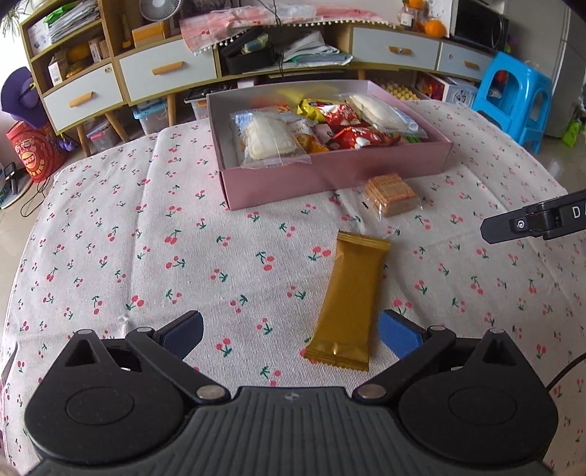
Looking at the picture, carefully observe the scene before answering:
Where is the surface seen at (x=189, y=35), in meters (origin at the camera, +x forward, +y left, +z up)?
(0.696, 0.360, 0.758)

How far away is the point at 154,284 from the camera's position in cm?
19.7

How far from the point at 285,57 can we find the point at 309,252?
39.39 inches

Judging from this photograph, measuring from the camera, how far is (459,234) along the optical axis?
0.22m

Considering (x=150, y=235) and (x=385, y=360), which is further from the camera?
(x=150, y=235)

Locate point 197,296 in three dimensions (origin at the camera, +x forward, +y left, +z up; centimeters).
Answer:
(19.1, 6.9, -3.5)

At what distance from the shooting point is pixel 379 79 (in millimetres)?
1210

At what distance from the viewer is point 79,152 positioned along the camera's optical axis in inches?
38.34

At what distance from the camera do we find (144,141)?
34.0 cm

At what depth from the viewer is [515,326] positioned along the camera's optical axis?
0.534 feet

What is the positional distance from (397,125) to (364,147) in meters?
0.04

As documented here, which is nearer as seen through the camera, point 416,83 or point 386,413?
point 386,413

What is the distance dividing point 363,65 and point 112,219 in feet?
3.74

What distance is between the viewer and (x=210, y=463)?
37 millimetres

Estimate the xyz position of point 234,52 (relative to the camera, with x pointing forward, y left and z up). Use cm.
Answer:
(80.3, 20.9, 72.4)

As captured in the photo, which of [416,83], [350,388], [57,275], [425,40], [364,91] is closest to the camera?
[350,388]

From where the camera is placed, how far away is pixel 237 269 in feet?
0.67

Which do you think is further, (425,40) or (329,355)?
(425,40)

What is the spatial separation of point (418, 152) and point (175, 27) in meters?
1.09

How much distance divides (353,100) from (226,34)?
817 millimetres

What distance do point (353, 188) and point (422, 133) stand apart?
91 millimetres

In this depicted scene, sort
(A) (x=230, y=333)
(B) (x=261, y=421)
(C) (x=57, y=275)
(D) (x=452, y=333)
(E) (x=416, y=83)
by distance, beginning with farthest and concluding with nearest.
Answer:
(E) (x=416, y=83) > (C) (x=57, y=275) > (A) (x=230, y=333) > (D) (x=452, y=333) > (B) (x=261, y=421)

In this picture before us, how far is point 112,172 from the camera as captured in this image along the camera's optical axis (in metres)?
0.30
